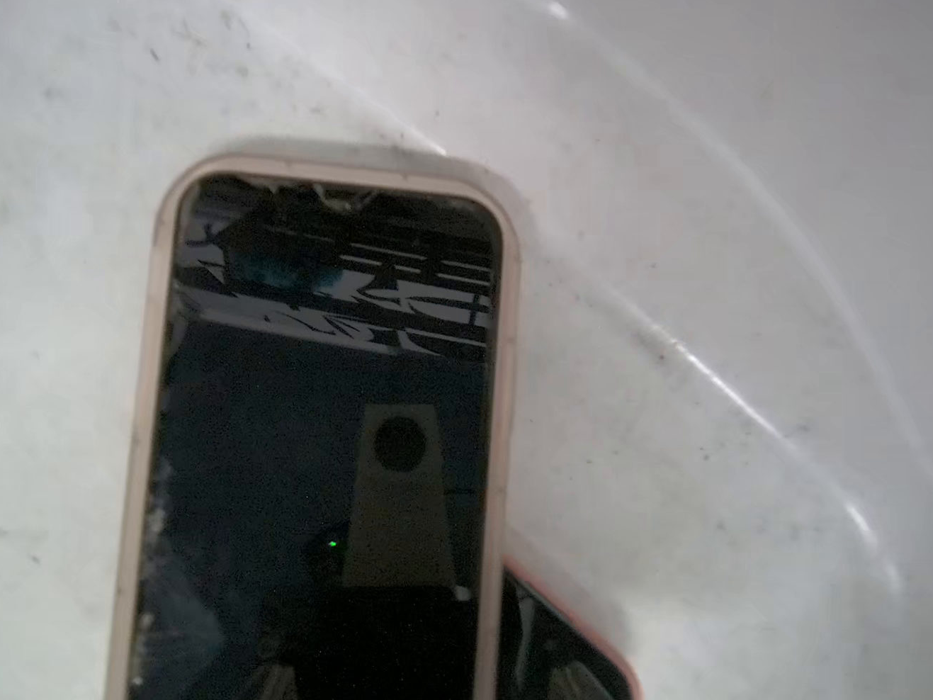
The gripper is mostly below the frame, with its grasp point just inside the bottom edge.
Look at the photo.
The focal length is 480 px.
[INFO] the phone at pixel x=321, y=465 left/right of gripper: left
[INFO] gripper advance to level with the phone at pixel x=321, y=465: 3 cm
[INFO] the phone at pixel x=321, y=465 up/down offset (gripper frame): 3 cm up
